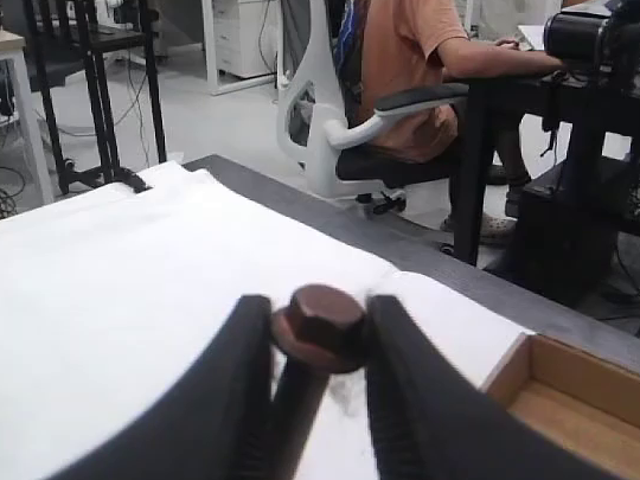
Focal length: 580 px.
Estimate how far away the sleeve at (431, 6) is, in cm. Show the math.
Actual size ~ 13.5 cm
Edges: (401, 15), (454, 0)
Size in pixels = sqrt((454 - 401)**2 + (15 - 0)**2) = 55 px
Depth = focal length * actual size / size in pixels = 580 * 13.5 / 55 = 142.4 cm
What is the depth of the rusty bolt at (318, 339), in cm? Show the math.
Actual size ~ 1.7 cm
Edges: (318, 286), (318, 369)
Size in pixels = 369 - 286 = 83 px
Depth = focal length * actual size / size in pixels = 580 * 1.7 / 83 = 11.9 cm
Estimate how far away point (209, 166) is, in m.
0.859
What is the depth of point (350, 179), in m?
1.650
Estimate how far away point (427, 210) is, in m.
2.173
